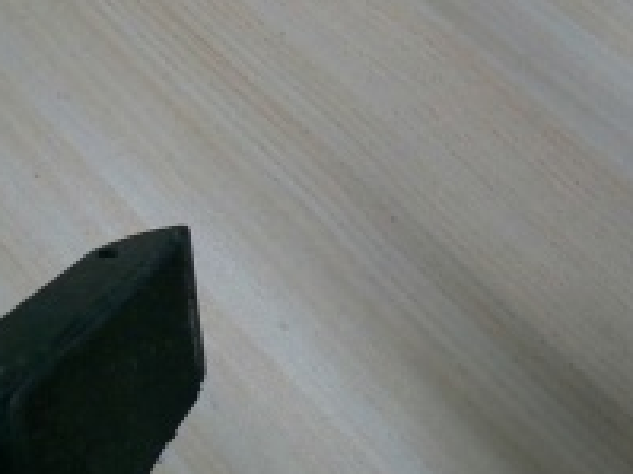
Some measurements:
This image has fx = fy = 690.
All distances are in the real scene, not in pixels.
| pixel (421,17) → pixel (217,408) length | 10.0 cm |
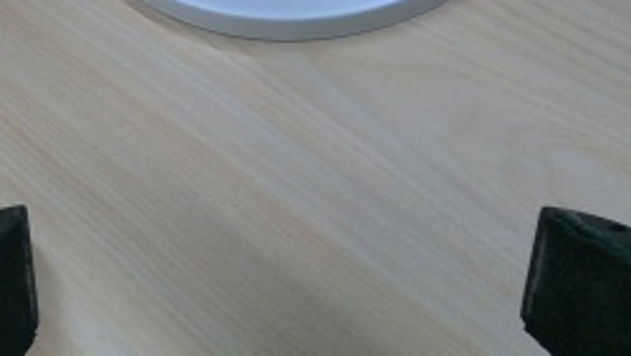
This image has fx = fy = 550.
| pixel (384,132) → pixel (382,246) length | 4.1 cm |
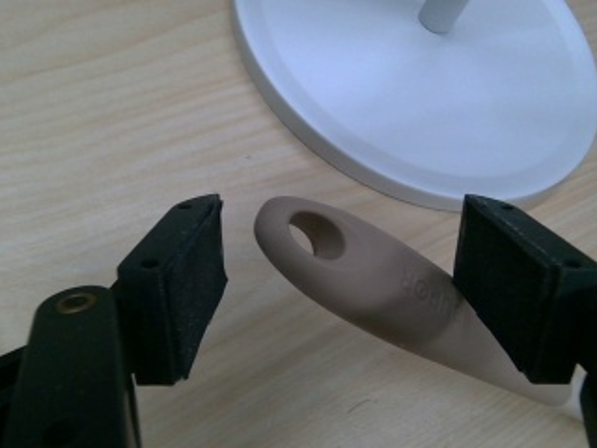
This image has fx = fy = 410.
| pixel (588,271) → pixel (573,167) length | 15.7 cm |
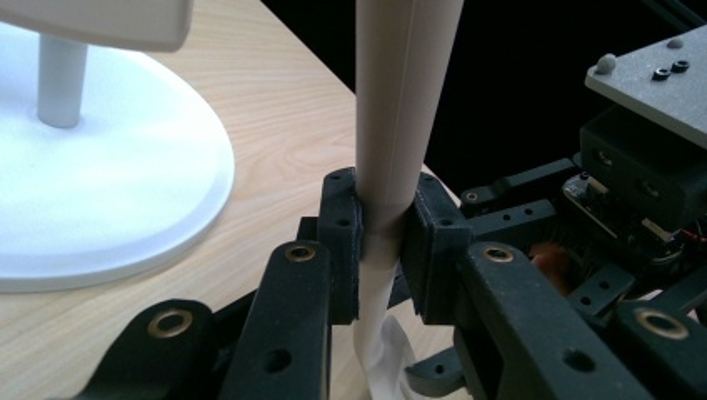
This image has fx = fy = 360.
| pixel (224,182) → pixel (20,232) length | 11.1 cm |
